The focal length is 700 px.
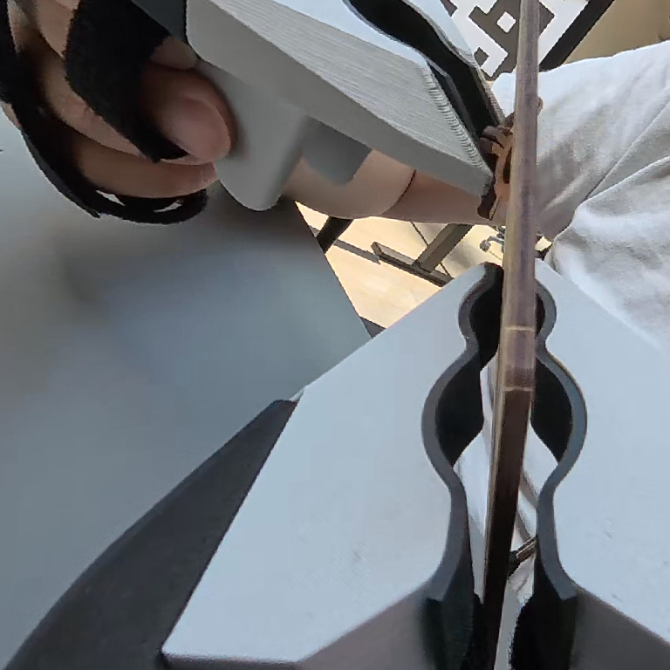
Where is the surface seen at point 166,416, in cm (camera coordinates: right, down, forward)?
(-4.8, 2.6, 24.2)

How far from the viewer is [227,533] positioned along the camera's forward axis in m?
0.08

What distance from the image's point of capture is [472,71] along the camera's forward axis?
139 mm

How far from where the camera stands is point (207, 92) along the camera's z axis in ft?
0.56

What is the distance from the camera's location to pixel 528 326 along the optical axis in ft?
0.29

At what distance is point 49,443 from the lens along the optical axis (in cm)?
20.8

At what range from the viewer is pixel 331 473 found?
0.09 metres

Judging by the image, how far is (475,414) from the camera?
10.6 cm

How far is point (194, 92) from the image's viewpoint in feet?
0.56

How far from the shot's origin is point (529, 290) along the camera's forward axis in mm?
92
